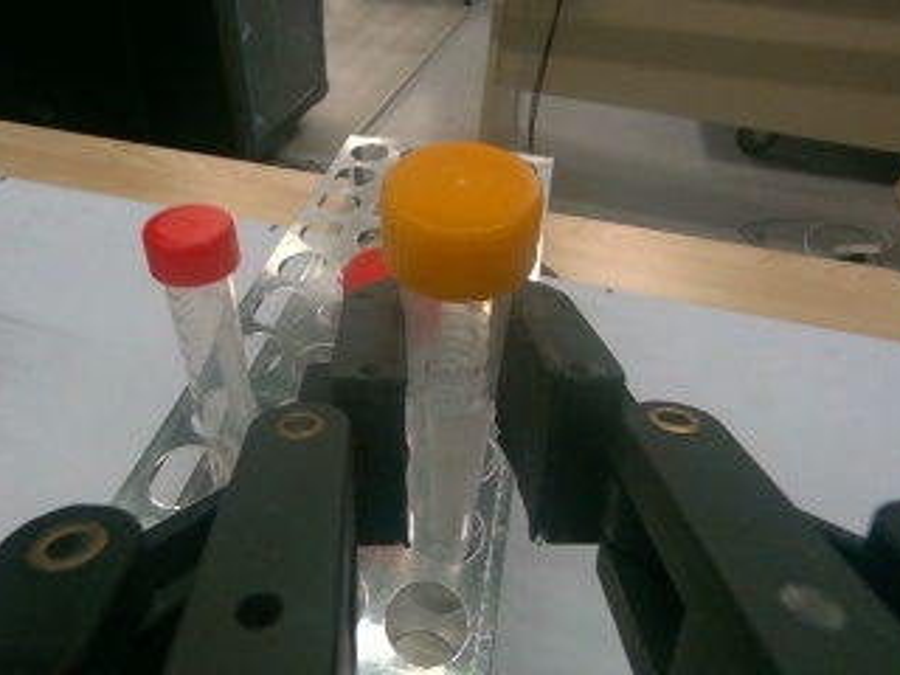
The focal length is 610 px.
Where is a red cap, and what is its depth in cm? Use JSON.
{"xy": [189, 237], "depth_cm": 13.8}
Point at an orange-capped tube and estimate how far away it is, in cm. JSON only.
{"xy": [462, 195], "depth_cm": 6.9}
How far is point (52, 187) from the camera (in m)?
0.405
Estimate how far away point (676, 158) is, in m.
1.955
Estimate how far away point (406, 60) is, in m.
2.511
